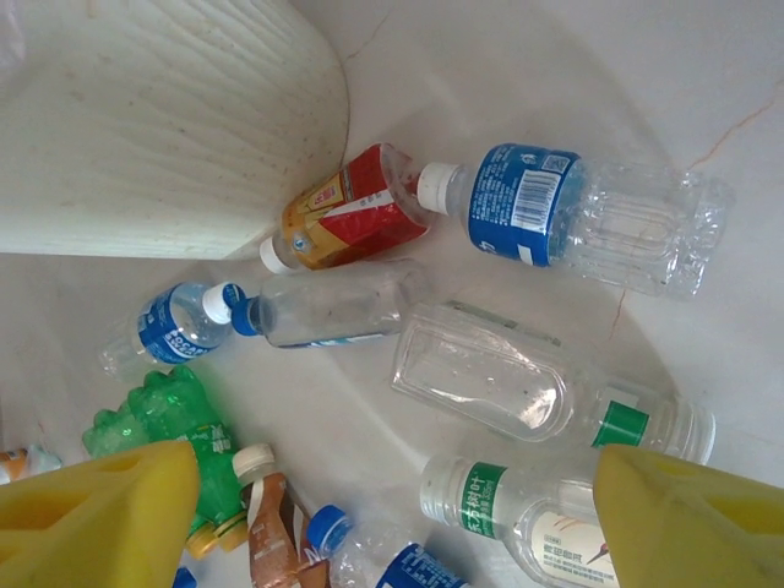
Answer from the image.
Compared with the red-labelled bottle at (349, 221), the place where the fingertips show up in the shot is lower.
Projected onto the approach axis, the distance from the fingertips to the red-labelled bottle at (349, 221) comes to 22.4 centimeters.
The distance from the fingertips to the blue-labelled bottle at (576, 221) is 18.3 centimeters.
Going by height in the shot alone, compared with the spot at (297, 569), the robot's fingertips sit higher.
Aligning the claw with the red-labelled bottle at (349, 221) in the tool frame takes 2.9 centimeters to the left and 2.4 centimeters down.
